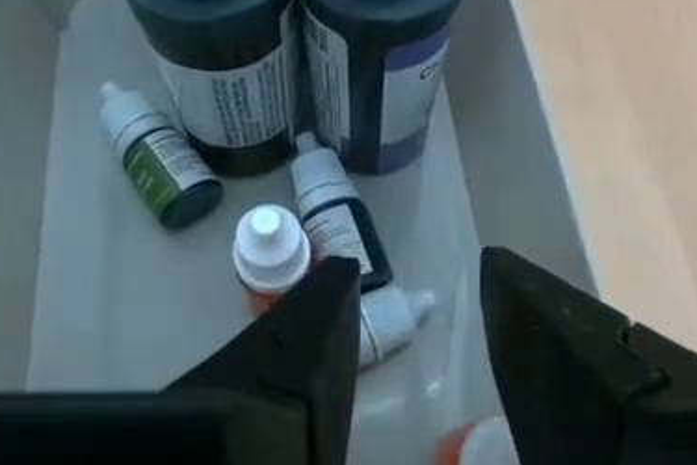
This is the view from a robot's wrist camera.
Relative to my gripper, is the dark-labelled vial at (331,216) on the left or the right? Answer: left
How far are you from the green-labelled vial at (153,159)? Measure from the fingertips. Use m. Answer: 0.089 m
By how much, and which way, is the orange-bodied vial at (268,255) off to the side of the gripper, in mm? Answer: 31 mm to the left
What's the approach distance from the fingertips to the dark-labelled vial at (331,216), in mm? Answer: 47 mm
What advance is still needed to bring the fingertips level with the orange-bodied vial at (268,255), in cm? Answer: 1.8 cm
